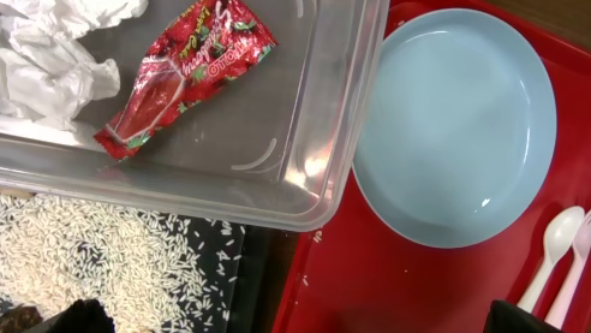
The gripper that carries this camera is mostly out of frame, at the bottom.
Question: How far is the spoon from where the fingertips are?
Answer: around 0.352m

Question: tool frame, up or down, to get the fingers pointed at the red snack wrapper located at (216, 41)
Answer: up

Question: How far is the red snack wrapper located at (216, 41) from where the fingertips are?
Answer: around 0.218m

